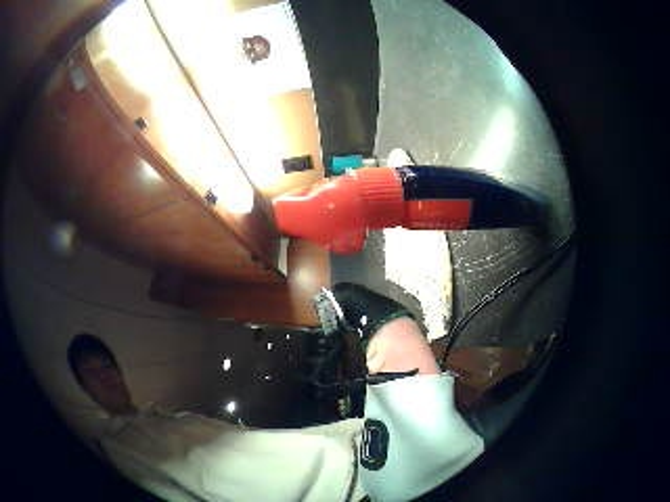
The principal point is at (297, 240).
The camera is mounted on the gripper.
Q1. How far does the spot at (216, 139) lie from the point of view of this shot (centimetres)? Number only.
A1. 50.4

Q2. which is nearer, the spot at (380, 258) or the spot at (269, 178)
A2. spot at (380, 258)

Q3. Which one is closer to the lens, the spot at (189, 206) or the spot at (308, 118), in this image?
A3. spot at (189, 206)

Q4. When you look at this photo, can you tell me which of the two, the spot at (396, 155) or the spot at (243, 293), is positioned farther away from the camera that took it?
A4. spot at (243, 293)

